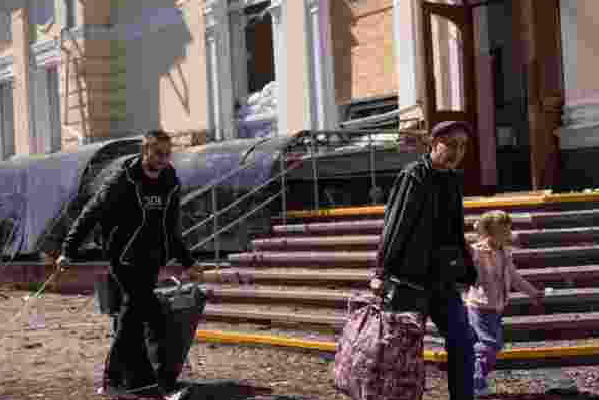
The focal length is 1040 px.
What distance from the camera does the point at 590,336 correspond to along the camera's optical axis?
772cm

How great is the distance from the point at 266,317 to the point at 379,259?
4191mm

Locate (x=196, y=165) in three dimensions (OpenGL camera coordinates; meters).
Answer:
(-1.37, 0.46, -14.14)

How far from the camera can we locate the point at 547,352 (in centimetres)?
737

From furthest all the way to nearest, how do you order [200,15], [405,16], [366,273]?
1. [200,15]
2. [405,16]
3. [366,273]

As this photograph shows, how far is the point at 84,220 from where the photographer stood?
7131 mm

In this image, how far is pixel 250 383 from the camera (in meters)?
7.73

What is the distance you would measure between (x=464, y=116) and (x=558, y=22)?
1715 mm

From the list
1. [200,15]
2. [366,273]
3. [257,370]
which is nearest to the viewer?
[257,370]

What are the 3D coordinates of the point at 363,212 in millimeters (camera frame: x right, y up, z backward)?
(729, -137, -11768)

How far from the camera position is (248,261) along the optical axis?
1164 cm

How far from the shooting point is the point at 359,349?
5908mm

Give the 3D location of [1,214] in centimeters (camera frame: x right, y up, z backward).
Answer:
(-467, -22, -1681)

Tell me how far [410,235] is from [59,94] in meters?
18.0

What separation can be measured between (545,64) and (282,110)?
18.1 ft

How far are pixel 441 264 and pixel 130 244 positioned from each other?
2.25 meters

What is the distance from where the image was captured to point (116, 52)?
21.4 meters

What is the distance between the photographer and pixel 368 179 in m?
13.2

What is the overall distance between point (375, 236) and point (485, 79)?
427 centimetres

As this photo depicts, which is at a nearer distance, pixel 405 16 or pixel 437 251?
pixel 437 251

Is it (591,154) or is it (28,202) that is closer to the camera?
(591,154)

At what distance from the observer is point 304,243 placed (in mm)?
11514

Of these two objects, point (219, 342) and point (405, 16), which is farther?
point (405, 16)
